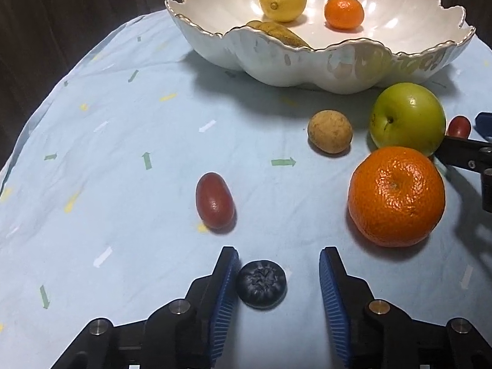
Which of the green apple @ (406, 116) or the mandarin @ (396, 194) has the larger y coordinate if y increases upward in the image?
Options: the mandarin | the green apple
Answer:
the green apple
Which of the green apple @ (406, 116) or the brownish oval fruit @ (215, 204) would a right-to-left scan of the image pass over first?
Options: the green apple | the brownish oval fruit
Answer:
the green apple
To drag a selection box from the center of the brownish oval fruit @ (215, 204) to the center of the green apple @ (406, 116) in top-origin pixel coordinates, would the y displacement be positive or negative?
Options: negative | positive
Answer:
negative
Scanning the image like a line of English text, which would you come to first, the mandarin @ (396, 194) or the brownish oval fruit @ (215, 204)?
Options: the brownish oval fruit | the mandarin
Answer:
the brownish oval fruit
